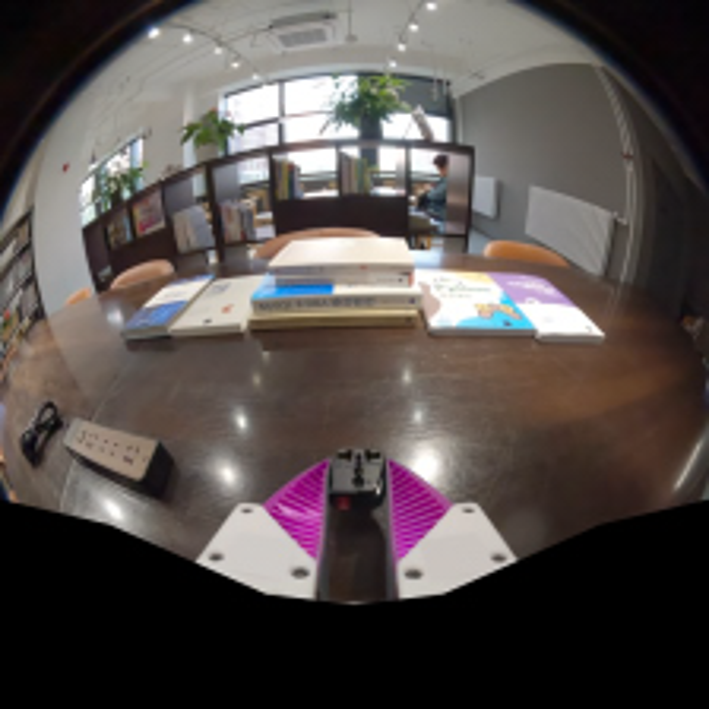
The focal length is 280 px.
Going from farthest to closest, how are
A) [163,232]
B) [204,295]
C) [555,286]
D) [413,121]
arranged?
[163,232] → [413,121] → [555,286] → [204,295]

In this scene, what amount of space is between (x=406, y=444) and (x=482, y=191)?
5.264m

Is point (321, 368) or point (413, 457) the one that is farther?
point (321, 368)

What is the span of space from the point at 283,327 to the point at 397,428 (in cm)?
25.1

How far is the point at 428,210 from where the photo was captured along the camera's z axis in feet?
8.133

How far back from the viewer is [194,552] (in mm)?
160

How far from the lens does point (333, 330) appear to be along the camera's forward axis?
427mm

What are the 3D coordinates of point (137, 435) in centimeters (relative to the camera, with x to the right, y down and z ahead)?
(-27.7, 10.4, 25.7)

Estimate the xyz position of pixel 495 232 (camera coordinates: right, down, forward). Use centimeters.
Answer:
(242.8, -209.4, 402.2)

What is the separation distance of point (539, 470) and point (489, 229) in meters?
5.149

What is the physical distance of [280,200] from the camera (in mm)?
1355

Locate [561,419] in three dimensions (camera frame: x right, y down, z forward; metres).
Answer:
(0.255, 0.081, 0.262)

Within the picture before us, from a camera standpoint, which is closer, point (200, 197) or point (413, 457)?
point (413, 457)

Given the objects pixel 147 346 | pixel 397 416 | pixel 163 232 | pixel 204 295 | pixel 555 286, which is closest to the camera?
pixel 397 416

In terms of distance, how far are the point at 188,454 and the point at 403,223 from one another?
152.1 centimetres

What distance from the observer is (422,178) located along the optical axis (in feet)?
14.464

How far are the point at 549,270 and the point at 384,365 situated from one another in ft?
2.407

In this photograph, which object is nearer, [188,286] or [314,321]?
[314,321]

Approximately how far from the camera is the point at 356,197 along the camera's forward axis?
53.10 inches

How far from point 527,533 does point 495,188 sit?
4969mm

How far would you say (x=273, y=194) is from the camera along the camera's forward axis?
1.365 metres

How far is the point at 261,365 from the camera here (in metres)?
0.365

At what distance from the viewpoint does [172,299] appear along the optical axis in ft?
1.666
